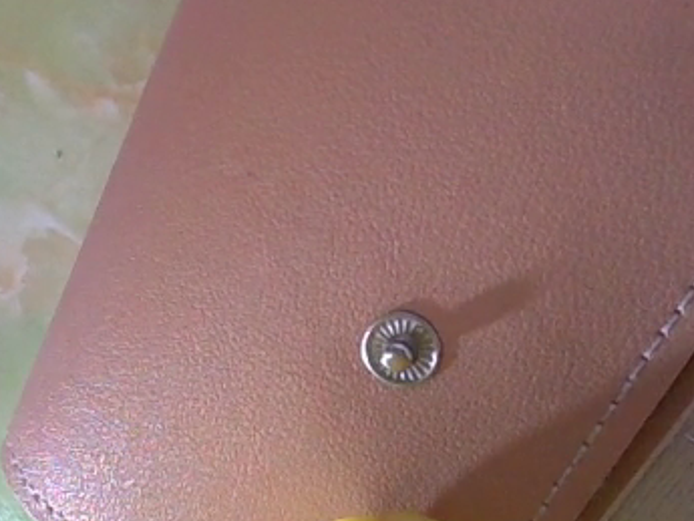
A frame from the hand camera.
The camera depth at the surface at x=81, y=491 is 4 inches.
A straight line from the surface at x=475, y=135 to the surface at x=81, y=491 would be 3 inches long.
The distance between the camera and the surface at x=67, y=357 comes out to 4 inches.
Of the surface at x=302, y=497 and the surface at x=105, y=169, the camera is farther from the surface at x=105, y=169.
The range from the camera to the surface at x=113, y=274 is 4 inches.
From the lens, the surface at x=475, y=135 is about 3 inches away.
